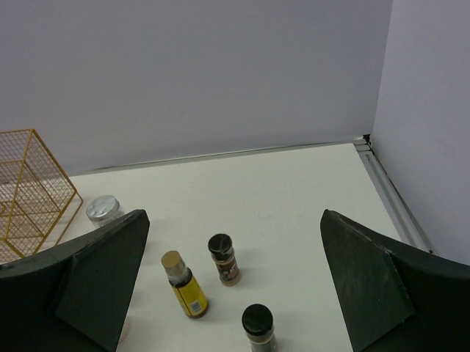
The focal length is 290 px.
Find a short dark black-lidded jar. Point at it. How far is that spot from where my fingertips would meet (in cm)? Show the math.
Where the fingertips would meet: pixel (232, 215), depth ≈ 14.9 cm
Short dark black-lidded jar: pixel (257, 318), depth ≈ 37.3 cm
Forward = object depth - fingertip depth = 37.3 - 14.9 = 22.4 cm
Right of the fingertips ≈ 3.2 cm
Down from the fingertips ≈ 16.6 cm
Total distance = sqrt(forward^2 + right^2 + down^2) = sqrt(22.4^2 + 3.2^2 + 16.6^2) = 28.1 cm
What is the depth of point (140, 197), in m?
0.757
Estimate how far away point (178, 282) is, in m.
0.423
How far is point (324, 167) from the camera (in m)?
0.722
